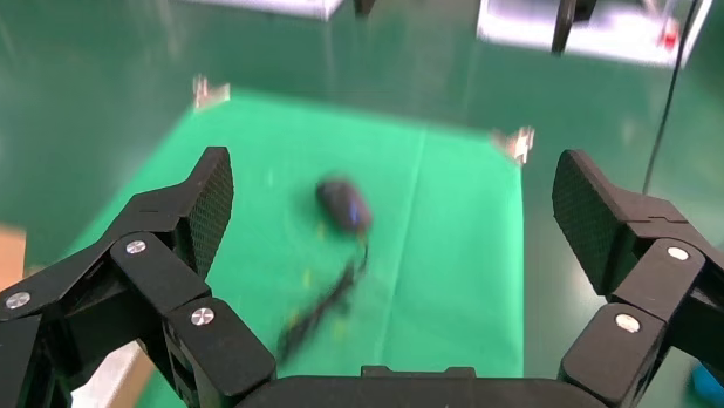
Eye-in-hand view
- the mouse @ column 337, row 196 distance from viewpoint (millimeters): 588
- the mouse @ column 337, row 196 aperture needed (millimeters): 45
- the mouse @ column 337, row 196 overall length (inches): 3
